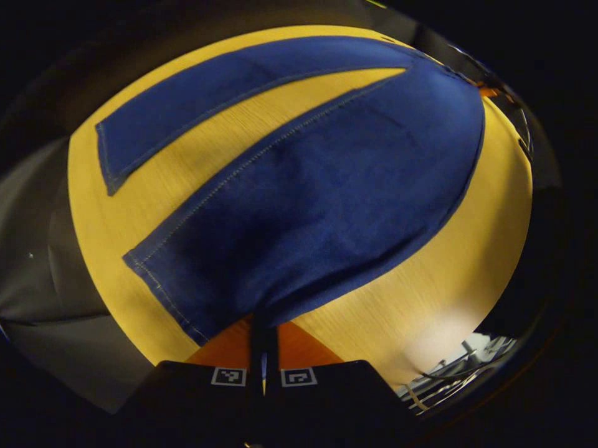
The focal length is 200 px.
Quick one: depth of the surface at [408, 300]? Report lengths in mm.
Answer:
Approx. 155 mm
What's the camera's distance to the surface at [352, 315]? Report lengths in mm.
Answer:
Approx. 149 mm
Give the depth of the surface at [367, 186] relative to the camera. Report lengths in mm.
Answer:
Approx. 163 mm
